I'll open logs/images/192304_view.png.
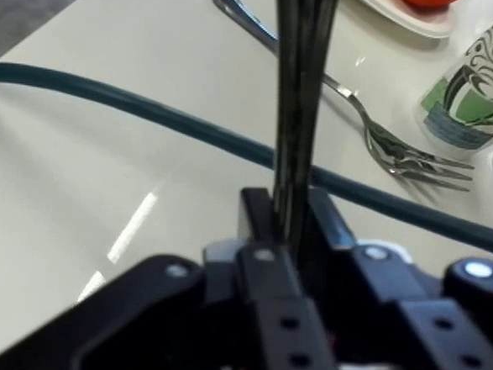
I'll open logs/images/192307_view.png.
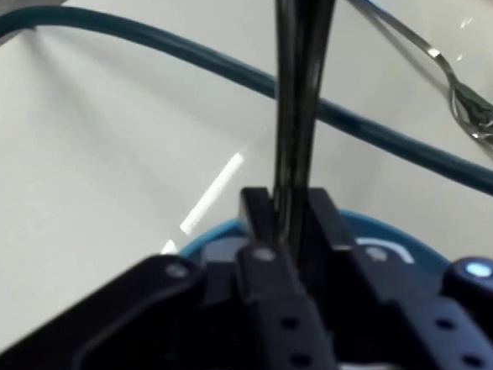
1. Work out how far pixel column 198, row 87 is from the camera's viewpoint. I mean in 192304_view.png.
Maybe 355mm.
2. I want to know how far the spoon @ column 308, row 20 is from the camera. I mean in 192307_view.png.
I'd say 137mm.
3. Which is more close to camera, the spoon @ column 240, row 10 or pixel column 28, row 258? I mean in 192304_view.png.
It looks like pixel column 28, row 258 is nearer.
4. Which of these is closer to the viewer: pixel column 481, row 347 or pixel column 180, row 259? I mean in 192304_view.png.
That would be pixel column 481, row 347.
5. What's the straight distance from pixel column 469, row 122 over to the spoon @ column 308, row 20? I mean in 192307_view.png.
That's roughly 298mm.
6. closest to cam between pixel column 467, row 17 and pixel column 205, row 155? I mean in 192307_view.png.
It looks like pixel column 205, row 155 is nearer.
